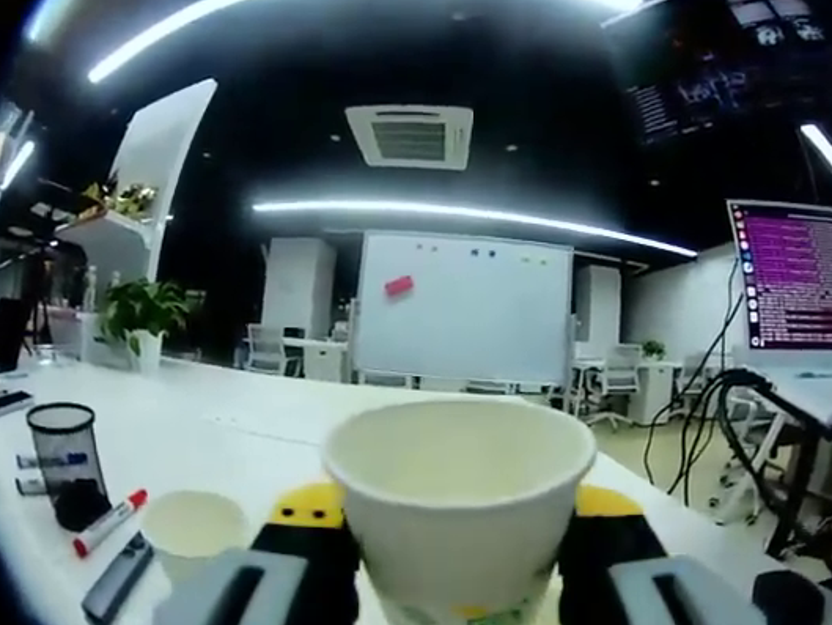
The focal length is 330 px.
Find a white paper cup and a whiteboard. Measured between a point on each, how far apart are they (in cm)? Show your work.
White paper cup: pixel (219, 529), depth ~ 12.2 cm
Whiteboard: pixel (485, 310), depth ~ 134.8 cm
Gap in the image plane ~ 29.0 cm
Depth gap = 134.8 - 12.2 = 122.6 cm
Distance = sqrt(gap in the image plane**2 + depth gap**2) = sqrt(29.0**2 + 122.6**2) = 126.0 cm
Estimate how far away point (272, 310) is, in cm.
547.1
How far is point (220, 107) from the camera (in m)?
1.788
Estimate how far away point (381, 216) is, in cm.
488.4
